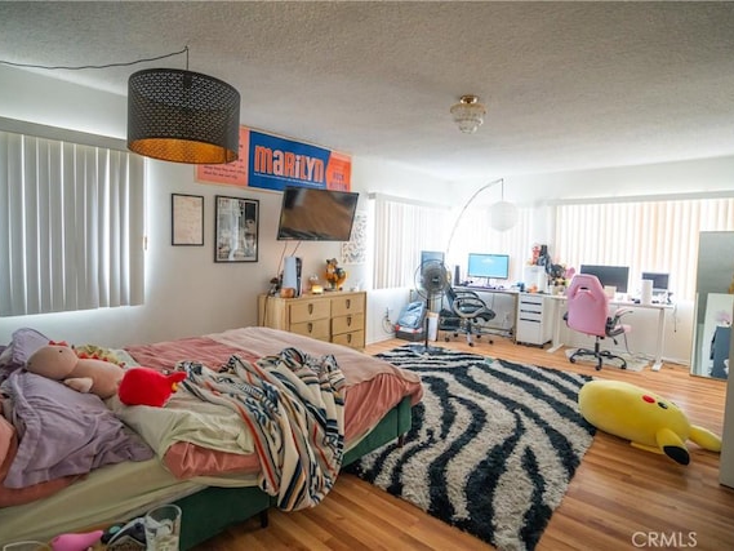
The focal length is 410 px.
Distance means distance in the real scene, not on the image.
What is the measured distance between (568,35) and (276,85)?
1817mm

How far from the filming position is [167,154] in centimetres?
204

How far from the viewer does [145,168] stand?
3.28 m

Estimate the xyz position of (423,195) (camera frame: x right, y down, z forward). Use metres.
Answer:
(0.87, -1.23, 6.33)

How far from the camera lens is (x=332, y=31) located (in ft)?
6.84

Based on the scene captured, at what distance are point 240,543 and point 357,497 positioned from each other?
639mm

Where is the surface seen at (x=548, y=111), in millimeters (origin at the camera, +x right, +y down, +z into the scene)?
(1429, -1290, 3258)

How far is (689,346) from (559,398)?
8.24ft

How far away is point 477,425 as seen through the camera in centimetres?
305

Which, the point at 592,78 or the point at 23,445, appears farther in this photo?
the point at 592,78

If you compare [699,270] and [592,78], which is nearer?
[592,78]

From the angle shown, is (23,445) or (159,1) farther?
(159,1)

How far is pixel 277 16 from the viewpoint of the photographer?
6.42ft

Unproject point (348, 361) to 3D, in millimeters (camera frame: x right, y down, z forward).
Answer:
(-114, 534, 2531)

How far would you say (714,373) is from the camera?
4447 millimetres

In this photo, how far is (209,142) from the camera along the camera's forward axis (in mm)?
1686

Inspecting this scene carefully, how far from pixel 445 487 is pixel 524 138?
10.8 ft

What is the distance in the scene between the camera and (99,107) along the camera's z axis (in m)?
3.01

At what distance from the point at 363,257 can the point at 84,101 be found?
341cm

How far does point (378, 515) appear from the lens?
2051 mm

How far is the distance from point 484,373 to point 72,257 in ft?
12.4

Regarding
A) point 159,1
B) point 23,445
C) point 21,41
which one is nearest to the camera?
point 23,445

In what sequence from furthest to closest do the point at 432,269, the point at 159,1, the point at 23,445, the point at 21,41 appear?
the point at 432,269 > the point at 21,41 > the point at 159,1 > the point at 23,445
